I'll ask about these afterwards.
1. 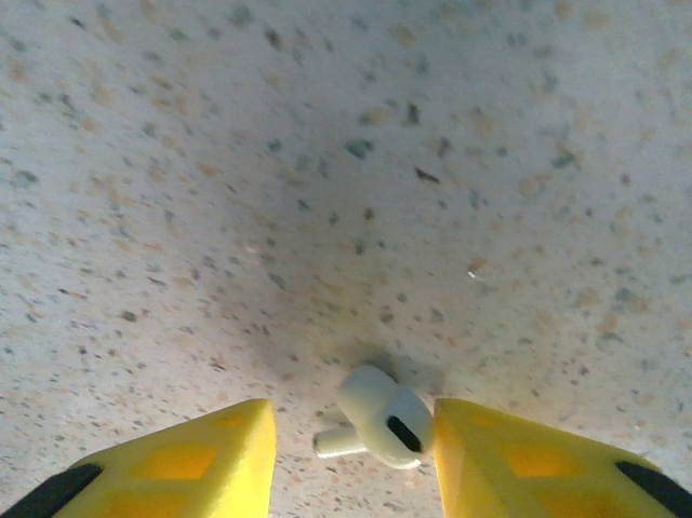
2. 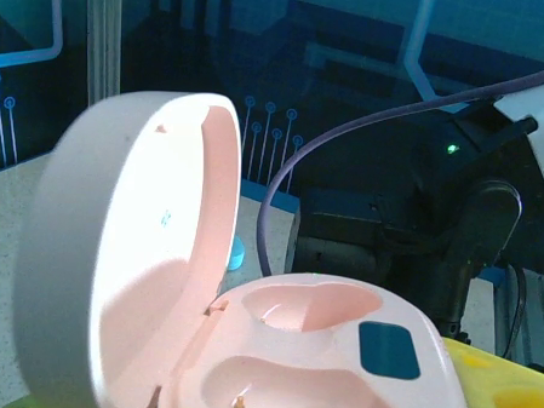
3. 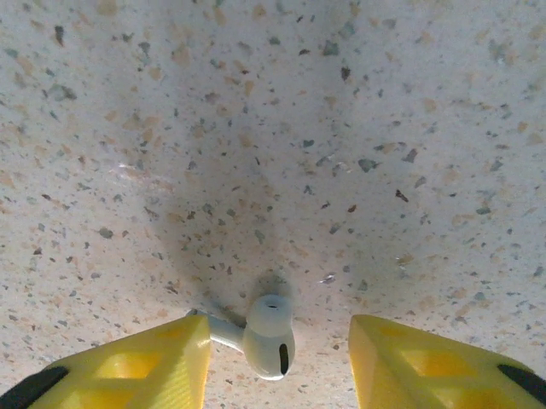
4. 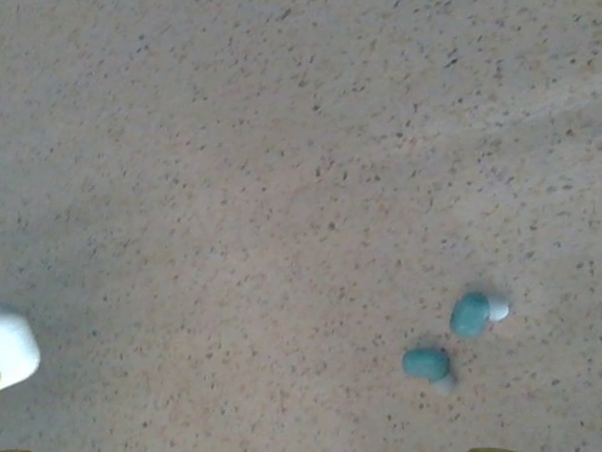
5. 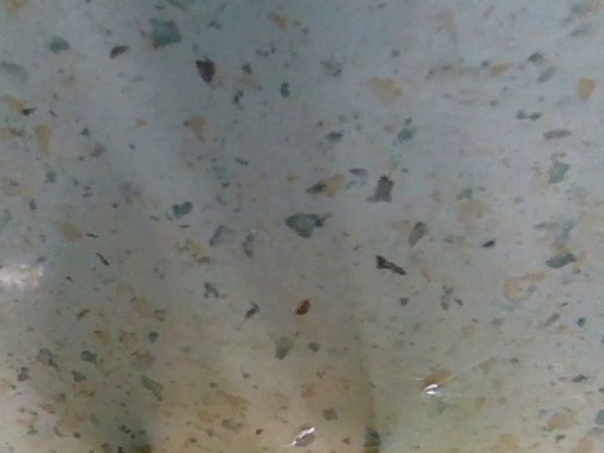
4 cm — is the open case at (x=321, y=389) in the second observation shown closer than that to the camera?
No.
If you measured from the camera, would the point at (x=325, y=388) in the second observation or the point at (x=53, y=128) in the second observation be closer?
The nearer one is the point at (x=325, y=388) in the second observation.
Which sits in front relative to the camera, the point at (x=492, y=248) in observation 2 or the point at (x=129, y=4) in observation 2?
The point at (x=492, y=248) in observation 2 sits closer.
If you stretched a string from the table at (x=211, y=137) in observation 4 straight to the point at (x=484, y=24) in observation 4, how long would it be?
Around 16.2 cm, point to point.
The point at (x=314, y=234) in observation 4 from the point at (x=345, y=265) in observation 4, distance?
Straight line: 2.5 cm.
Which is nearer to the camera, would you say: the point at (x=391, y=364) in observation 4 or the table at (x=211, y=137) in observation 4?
The point at (x=391, y=364) in observation 4, I think.
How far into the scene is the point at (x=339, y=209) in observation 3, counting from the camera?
8.3 cm from the camera.
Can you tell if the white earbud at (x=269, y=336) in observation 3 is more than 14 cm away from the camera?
No.
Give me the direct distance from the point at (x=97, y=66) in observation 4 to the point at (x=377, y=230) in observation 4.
That's roughly 23.9 cm.
